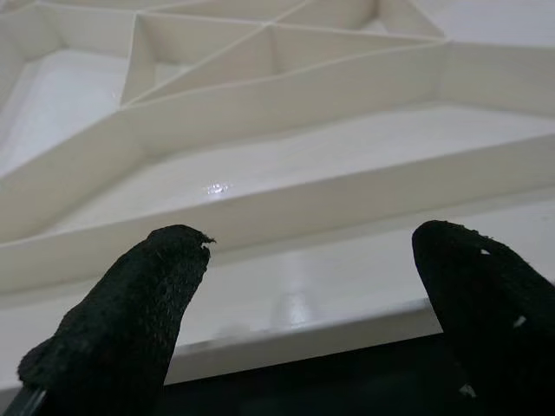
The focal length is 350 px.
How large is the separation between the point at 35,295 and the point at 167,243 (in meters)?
0.117

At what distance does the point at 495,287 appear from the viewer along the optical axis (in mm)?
65

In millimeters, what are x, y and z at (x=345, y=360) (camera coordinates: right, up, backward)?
(23, -57, -130)

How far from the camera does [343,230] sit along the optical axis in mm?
162

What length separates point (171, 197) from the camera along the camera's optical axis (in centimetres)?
18.7

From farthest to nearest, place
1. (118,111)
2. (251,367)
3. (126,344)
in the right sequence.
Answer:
(118,111)
(251,367)
(126,344)

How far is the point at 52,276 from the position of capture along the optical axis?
0.519ft

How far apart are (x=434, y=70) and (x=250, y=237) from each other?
0.138 m

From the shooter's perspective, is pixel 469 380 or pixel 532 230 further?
pixel 532 230

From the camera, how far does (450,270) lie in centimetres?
8.1

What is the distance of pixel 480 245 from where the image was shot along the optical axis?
0.244 ft

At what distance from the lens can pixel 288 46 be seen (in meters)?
0.230

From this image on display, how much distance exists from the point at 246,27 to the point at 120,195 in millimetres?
136

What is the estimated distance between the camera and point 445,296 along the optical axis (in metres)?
0.085

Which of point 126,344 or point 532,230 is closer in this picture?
point 126,344

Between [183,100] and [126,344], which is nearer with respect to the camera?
[126,344]

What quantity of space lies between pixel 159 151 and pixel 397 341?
0.162 m

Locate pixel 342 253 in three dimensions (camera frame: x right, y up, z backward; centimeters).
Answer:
(2.6, -2.1, -15.4)

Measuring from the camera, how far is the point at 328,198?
153 millimetres

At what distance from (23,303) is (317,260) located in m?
0.132

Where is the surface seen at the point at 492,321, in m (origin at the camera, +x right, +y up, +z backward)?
(0.040, -0.022, -0.067)

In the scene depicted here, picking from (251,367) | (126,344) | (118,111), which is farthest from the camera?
(118,111)

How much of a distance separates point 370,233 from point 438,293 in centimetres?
7.1
